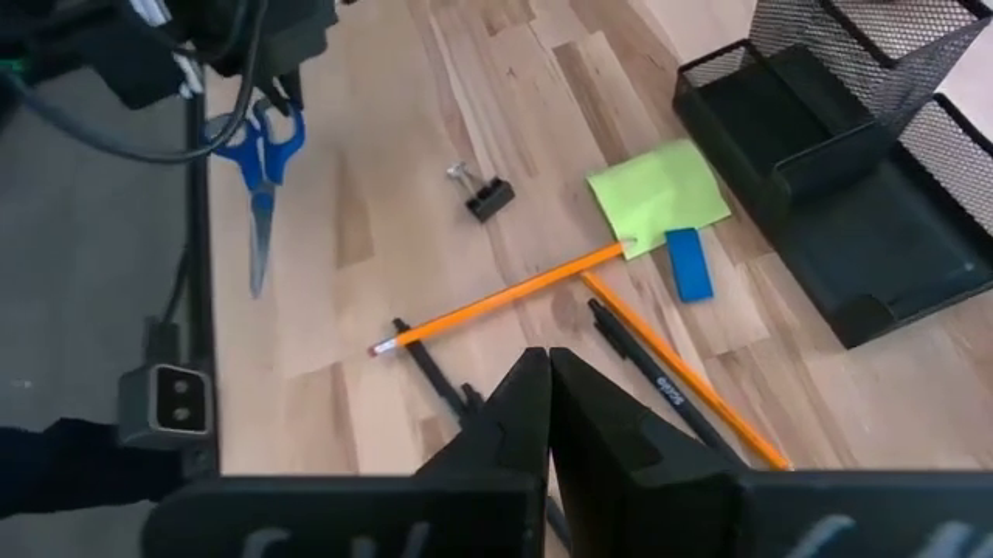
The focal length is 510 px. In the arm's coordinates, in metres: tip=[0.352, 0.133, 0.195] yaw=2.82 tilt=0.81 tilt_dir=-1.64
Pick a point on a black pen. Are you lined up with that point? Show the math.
Black pen: pixel (608, 324)
Where the gripper would land, going straight down: (614, 454)
Gap right in the picture ≈ 0.003 m
Gap up in the picture ≈ 0.076 m
Picture right, in the arm's axes = (cos(yaw), sin(yaw)) = (cos(2.82), sin(2.82)) = (-0.949, 0.316)
Picture up, in the arm's axes = (-sin(yaw), cos(yaw)) = (-0.316, -0.949)
Move = gap right × picture right + gap up × picture up = 0.003 × (-0.949, 0.316) + 0.076 × (-0.316, -0.949) = (-0.027, -0.071) m
New position = tip + move = (0.352, 0.133) + (-0.027, -0.071) = (0.325, 0.062) m
Length of the move = √((-0.027)² + (-0.071)²) = 0.076 m
Lined up (within 0.02 m)? 0.076 ≥ 0.02, so no
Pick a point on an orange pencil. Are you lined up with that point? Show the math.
Orange pencil: pixel (663, 351)
Where the gripper would land, going straight down: (614, 454)
Gap right in the picture ≈ 0.033 m
Gap up in the picture ≈ 0.058 m
Picture right, in the arm's axes = (cos(yaw), sin(yaw)) = (cos(2.82), sin(2.82)) = (-0.949, 0.316)
Picture up, in the arm's axes = (-sin(yaw), cos(yaw)) = (-0.316, -0.949)
Move = gap right × picture right + gap up × picture up = 0.033 × (-0.949, 0.316) + 0.058 × (-0.316, -0.949) = (-0.050, -0.045) m
New position = tip + move = (0.352, 0.133) + (-0.050, -0.045) = (0.302, 0.088) m
Length of the move = √((-0.050)² + (-0.045)²) = 0.067 m
Lined up (within 0.02 m)? 0.067 ≥ 0.02, so no
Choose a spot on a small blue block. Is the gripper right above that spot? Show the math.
Small blue block: pixel (685, 245)
Where the gripper would land, going straight down: (614, 454)
Gap right in the picture ≈ 0.054 m
Gap up in the picture ≈ 0.126 m
Picture right, in the arm's axes = (cos(yaw), sin(yaw)) = (cos(2.82), sin(2.82)) = (-0.949, 0.316)
Picture up, in the arm's axes = (-sin(yaw), cos(yaw)) = (-0.316, -0.949)
Move = gap right × picture right + gap up × picture up = 0.054 × (-0.949, 0.316) + 0.126 × (-0.316, -0.949) = (-0.091, -0.103) m
New position = tip + move = (0.352, 0.133) + (-0.091, -0.103) = (0.261, 0.030) m
Length of the move = √((-0.091)² + (-0.103)²) = 0.137 m
Lined up (within 0.02 m)? 0.137 ≥ 0.02, so no
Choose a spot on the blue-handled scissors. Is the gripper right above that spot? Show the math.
Blue-handled scissors: pixel (256, 134)
Where the gripper would land, going straight down: (614, 454)
Gap right in the picture ≈ -0.241 m
Gap up in the picture ≈ 0.226 m
Picture right, in the arm's axes = (cos(yaw), sin(yaw)) = (cos(2.82), sin(2.82)) = (-0.949, 0.316)
Picture up, in the arm's axes = (-sin(yaw), cos(yaw)) = (-0.316, -0.949)
Move = gap right × picture right + gap up × picture up = -0.241 × (-0.949, 0.316) + 0.226 × (-0.316, -0.949) = (0.157, -0.291) m
New position = tip + move = (0.352, 0.133) + (0.157, -0.291) = (0.509, -0.158) m
Length of the move = √(0.157² + (-0.291)²) = 0.331 m
Lined up (within 0.02 m)? 0.331 ≥ 0.02, so no
